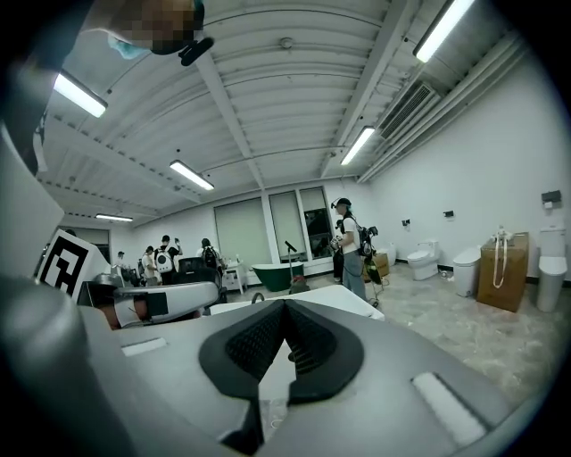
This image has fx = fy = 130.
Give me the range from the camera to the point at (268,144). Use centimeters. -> 212
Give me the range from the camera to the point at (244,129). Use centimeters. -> 168
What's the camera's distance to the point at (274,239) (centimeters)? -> 370
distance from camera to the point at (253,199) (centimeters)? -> 383
